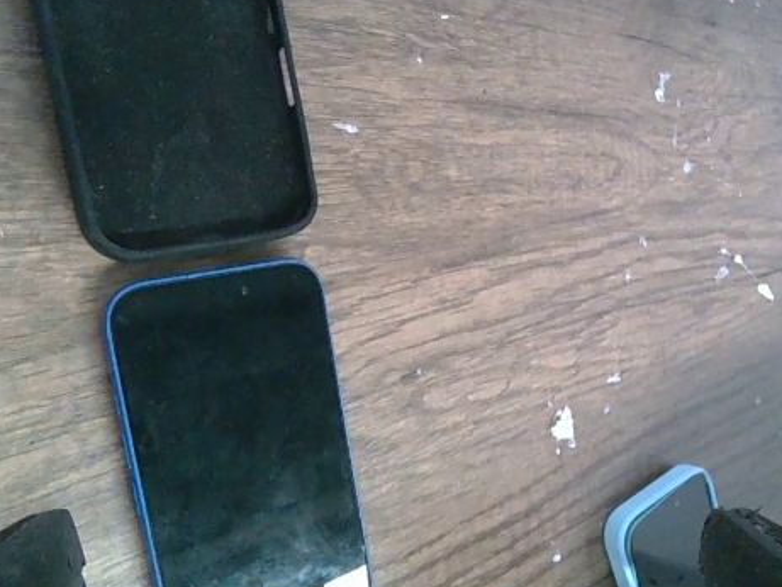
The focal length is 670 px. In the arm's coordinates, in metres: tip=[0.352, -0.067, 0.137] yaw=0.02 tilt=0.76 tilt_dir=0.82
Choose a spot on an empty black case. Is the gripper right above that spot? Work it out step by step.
Empty black case: at (167, 85)
Where the gripper would land: (162, 458)
Gap right in the picture ≈ -0.001 m
Gap up in the picture ≈ 0.114 m
Picture right, in the arm's axes = (cos(yaw), sin(yaw)) = (cos(0.02), sin(0.02)) = (1.000, 0.020)
Picture up, in the arm's axes = (-sin(yaw), cos(yaw)) = (-0.020, 1.000)
Move = gap right × picture right + gap up × picture up = -0.001 × (1.000, 0.020) + 0.114 × (-0.020, 1.000) = (-0.003, 0.114) m
Target = tip + move = (0.352, -0.067) + (-0.003, 0.114) = (0.349, 0.047) m
Distance to move = √((-0.003)² + 0.114²) = 0.114 m
Lined up (within 0.02 m)? 0.114 ≥ 0.02, so no
